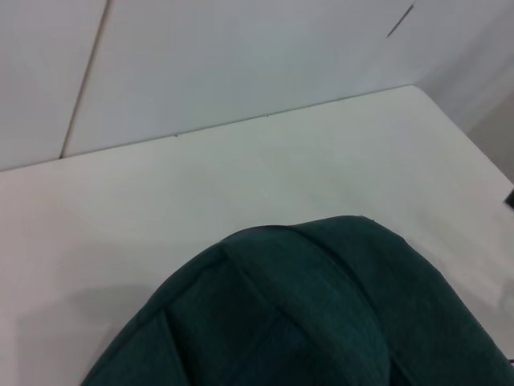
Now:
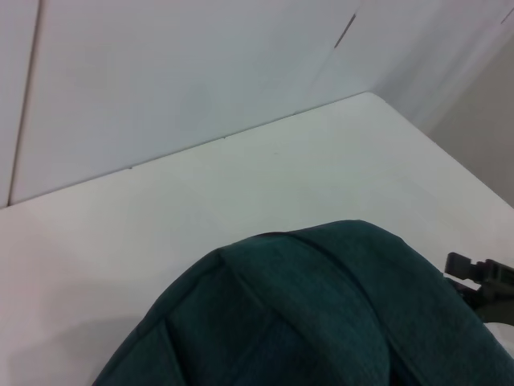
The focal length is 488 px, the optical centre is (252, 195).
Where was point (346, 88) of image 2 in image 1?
[392, 79]
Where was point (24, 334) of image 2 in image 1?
[67, 281]
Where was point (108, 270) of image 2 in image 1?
[148, 231]
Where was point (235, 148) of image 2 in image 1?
[276, 127]
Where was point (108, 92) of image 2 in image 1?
[166, 60]
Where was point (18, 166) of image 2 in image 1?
[75, 122]
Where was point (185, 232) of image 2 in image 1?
[222, 204]
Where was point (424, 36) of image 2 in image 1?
[477, 34]
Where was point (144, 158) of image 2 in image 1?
[189, 128]
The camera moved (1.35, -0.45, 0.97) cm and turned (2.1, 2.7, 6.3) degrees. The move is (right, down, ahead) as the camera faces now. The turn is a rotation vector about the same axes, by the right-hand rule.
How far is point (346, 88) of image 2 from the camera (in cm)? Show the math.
In image 1: (392, 79)
Lens distortion: small
Corrected for the turn = (392, 79) rotated by (-2.1, -2.7, -6.3) degrees = (354, 86)
Disparity in x = 354 - 346 = 8 px, too small to triangulate
Estimated depth: about 73.1 cm
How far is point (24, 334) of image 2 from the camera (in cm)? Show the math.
In image 1: (67, 281)
Lens distortion: small
Corrected for the turn = (67, 281) rotated by (-2.1, -2.7, -6.3) degrees = (51, 323)
Disparity in x = 51 - 24 = 27 px
Pixels from centre = 51 - 252 = -201 px
Depth = (focal length * move right - pixels from centre * move ahead) / disparity = (488 * 1.35 - (-201) * 0.97) / 27 = (658.8 - (-194.97)) / 27 = 853.77 / 27 = 31.6 cm
